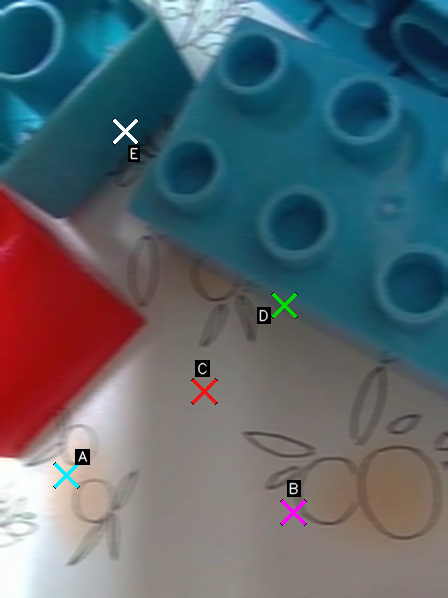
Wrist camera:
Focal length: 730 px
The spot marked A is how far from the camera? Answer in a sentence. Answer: The range from the camera to the spot marked A is 0.114m.
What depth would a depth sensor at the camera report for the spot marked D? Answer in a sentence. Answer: In this image, the depth of the spot marked D is roughly 0.100m.
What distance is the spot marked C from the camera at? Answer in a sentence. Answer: The camera is separated from the spot marked C by 0.111m.
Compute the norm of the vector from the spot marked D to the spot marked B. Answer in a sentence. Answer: A string stretched from the spot marked D to the spot marked B would measure 0.030m.
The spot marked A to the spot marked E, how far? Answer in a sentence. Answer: The distance from the spot marked A to the spot marked E is 0.055m.
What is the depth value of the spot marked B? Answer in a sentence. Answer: The camera's distance to the spot marked B comes out to 0.104m.
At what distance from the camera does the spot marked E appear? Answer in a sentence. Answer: In camera coordinates, the spot marked E has a depth of 0.114m.
